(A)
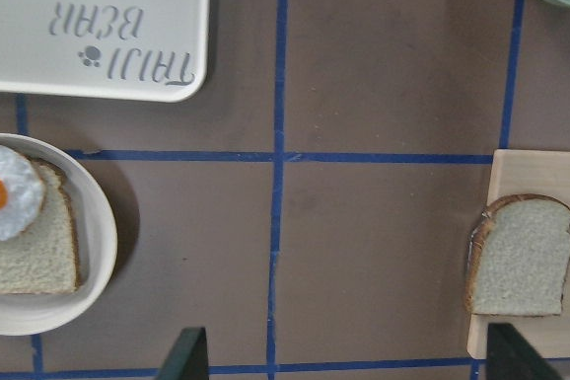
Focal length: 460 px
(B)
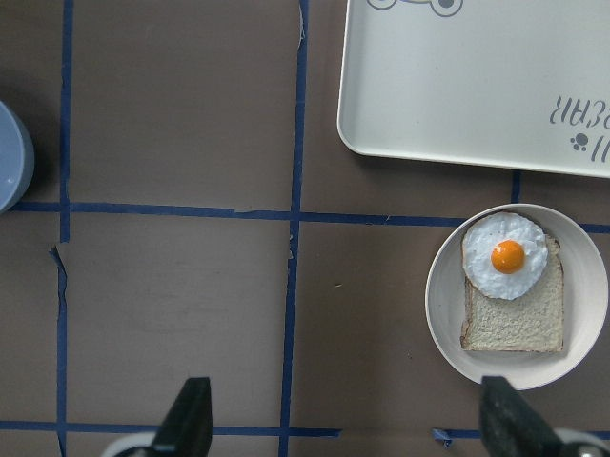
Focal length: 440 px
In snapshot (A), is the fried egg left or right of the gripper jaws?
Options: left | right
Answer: left
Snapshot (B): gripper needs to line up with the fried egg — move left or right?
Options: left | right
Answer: right
